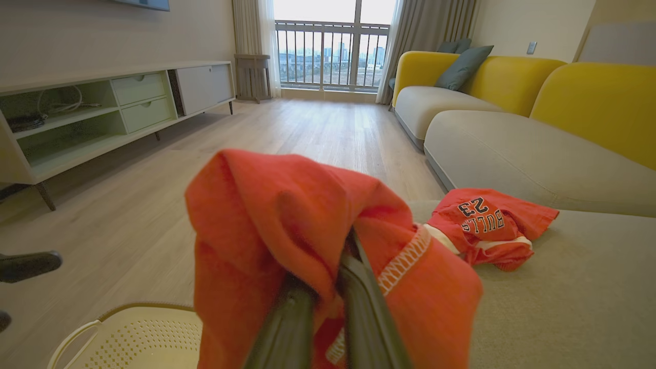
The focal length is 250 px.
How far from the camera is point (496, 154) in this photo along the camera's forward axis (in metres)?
0.894

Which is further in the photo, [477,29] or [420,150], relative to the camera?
[477,29]

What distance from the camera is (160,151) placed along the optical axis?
1727 mm

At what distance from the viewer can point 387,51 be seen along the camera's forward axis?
3.467 m

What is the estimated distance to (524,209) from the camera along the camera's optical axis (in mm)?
398

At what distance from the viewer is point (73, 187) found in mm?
1261

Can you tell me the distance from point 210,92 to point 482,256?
2.374m

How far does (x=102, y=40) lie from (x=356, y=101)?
9.427ft

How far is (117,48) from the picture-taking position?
1632 millimetres

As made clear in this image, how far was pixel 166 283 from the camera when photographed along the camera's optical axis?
77.4cm

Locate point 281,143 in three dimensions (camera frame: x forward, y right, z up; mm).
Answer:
(1942, -351, 314)

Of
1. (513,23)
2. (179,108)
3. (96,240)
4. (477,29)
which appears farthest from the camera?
(477,29)

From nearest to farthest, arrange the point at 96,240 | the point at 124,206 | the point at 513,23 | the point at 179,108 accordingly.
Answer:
the point at 96,240
the point at 124,206
the point at 179,108
the point at 513,23

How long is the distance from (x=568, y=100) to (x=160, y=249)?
1.979 metres

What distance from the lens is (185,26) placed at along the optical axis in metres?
2.307

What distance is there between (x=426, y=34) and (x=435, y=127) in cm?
252.8

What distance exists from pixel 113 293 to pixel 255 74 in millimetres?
3277

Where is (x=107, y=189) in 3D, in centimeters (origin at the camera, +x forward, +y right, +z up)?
(126.4, -111.7, -2.1)

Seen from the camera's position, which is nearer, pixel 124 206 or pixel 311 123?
pixel 124 206

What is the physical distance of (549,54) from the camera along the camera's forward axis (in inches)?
70.78

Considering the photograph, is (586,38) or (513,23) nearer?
(586,38)

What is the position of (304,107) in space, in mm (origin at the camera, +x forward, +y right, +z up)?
(3176, -286, 969)

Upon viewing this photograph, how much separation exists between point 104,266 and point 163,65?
1.361 meters
